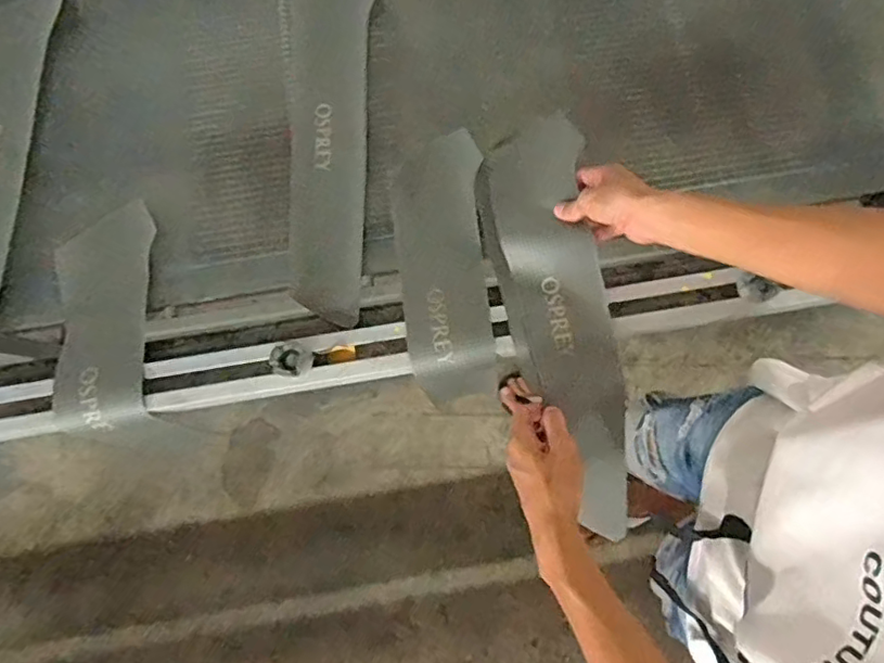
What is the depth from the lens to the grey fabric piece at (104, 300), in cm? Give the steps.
Opposite edges: (114, 210), (111, 428)
True size across the view ≈ 24.2 cm
Size in the image = √((114 − 111)² + (428 − 210)²) = 218 px
Focal length ≈ 610 px
Depth = focal length × true size ÷ size in the image = 610 × 24.2 ÷ 218 = 67.7 cm
